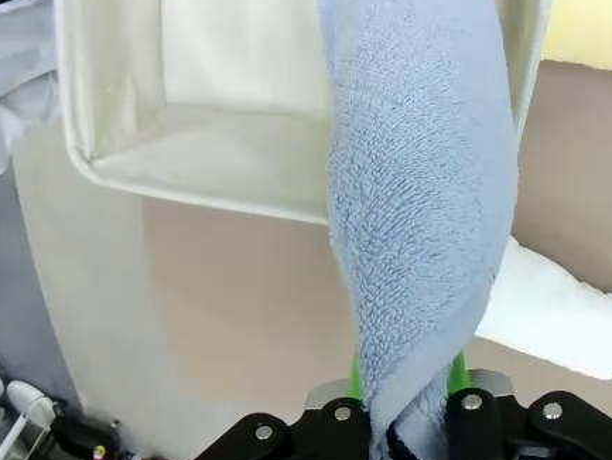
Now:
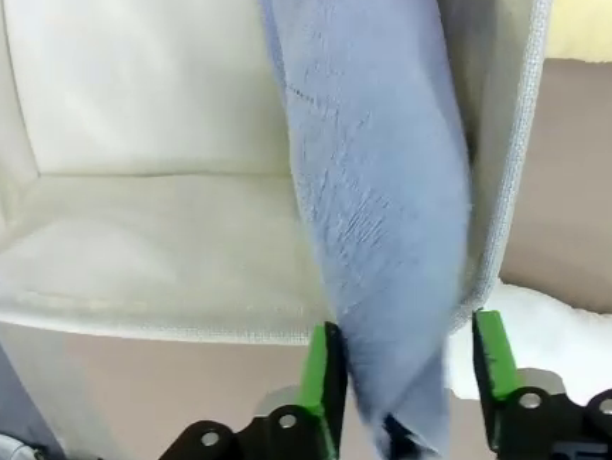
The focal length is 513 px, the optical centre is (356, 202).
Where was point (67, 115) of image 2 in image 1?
[198, 60]
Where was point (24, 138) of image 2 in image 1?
[158, 73]
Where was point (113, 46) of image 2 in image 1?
[246, 13]
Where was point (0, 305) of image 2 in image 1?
[135, 180]
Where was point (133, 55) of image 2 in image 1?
[260, 23]
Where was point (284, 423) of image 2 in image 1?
on the gripper
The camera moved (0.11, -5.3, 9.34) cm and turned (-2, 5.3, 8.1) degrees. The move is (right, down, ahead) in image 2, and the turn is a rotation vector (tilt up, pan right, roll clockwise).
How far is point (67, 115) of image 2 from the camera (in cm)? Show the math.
In image 1: (198, 60)
Lens distortion: too large to triangulate
Estimated depth: about 28.8 cm
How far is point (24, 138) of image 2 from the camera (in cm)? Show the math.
In image 1: (158, 73)
Lens distortion: too large to triangulate
Estimated depth: about 28.8 cm
